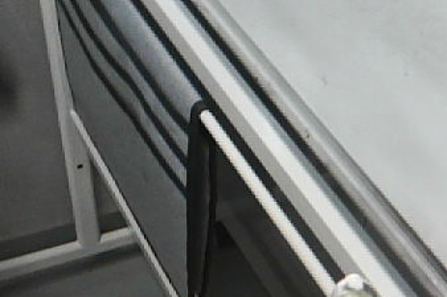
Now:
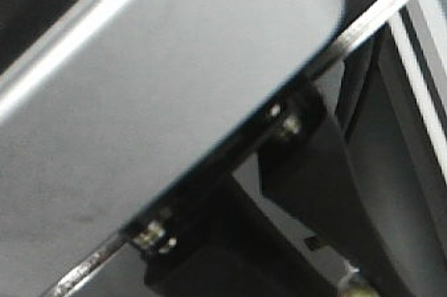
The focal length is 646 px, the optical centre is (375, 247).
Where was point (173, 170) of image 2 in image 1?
out of view
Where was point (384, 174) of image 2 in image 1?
out of view
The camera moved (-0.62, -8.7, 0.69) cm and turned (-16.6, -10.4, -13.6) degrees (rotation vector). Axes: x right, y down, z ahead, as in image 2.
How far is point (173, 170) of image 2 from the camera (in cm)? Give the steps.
Same point in image 1: out of view, so can't triangulate
Estimated depth ~ 8.3 cm
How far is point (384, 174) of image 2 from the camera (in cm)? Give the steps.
Same point in image 1: out of view, so can't triangulate
Estimated depth ~ 114.7 cm
